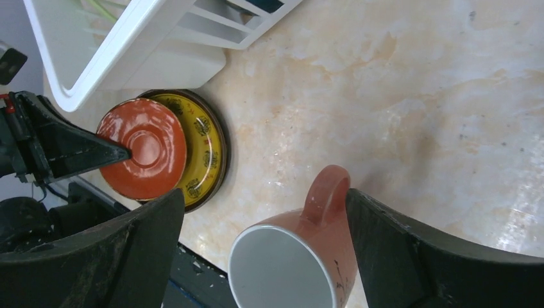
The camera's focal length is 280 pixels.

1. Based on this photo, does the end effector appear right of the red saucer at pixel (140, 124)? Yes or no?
Yes
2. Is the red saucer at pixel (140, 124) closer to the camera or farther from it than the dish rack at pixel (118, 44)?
Farther
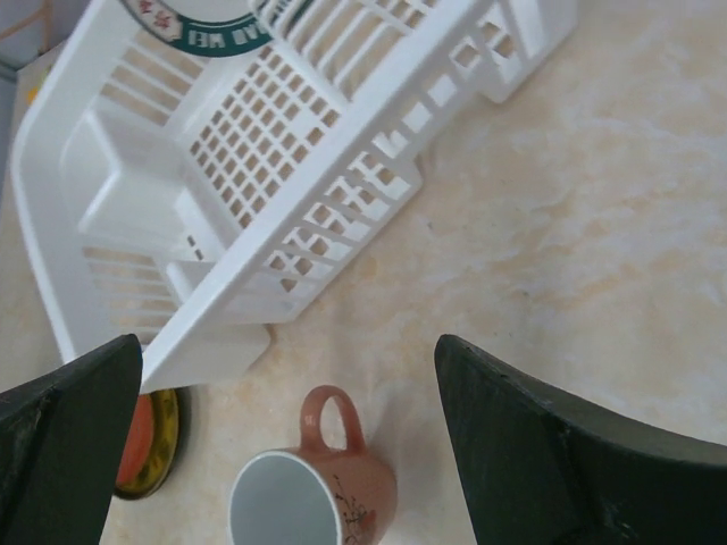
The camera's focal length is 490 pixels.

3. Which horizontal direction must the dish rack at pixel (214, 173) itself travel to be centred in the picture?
Right
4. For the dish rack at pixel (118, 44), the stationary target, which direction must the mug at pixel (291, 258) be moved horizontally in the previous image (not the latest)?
Left
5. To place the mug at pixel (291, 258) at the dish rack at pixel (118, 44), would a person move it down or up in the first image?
Up
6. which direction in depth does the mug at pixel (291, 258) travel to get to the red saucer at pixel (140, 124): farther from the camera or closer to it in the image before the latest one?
Farther
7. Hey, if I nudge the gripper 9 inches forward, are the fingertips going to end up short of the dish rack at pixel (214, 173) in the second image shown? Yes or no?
Yes
